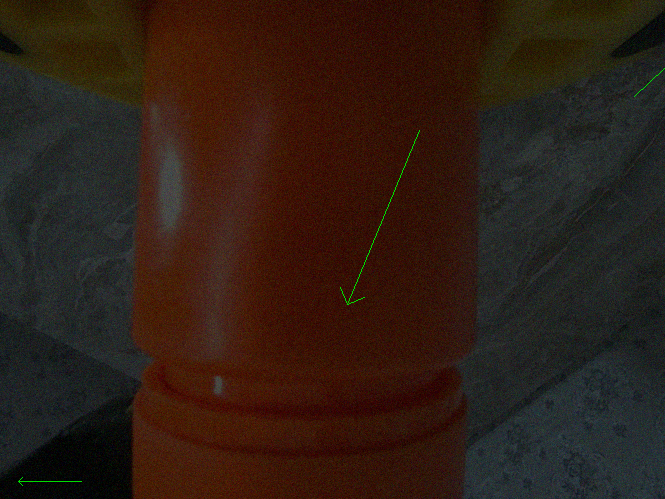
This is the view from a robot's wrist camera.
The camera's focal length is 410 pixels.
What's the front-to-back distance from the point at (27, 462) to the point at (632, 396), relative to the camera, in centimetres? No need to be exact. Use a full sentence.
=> Along the optical axis, the point at (632, 396) is offset behind the point at (27, 462) by 28 centimetres.
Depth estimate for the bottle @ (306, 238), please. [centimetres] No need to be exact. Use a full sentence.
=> Relative to the camera, the bottle @ (306, 238) sits at a depth of 5 centimetres.
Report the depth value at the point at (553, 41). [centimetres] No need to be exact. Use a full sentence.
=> The point at (553, 41) lies at roughly 7 centimetres from the camera.
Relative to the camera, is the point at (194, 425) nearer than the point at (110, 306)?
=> Yes
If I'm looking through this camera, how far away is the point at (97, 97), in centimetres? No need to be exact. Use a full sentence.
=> By my estimate, the point at (97, 97) is 37 centimetres from the camera.
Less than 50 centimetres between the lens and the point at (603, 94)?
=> Yes
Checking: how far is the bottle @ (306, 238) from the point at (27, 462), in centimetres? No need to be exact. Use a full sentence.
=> As the crow flies, the bottle @ (306, 238) to the point at (27, 462) is 10 centimetres.
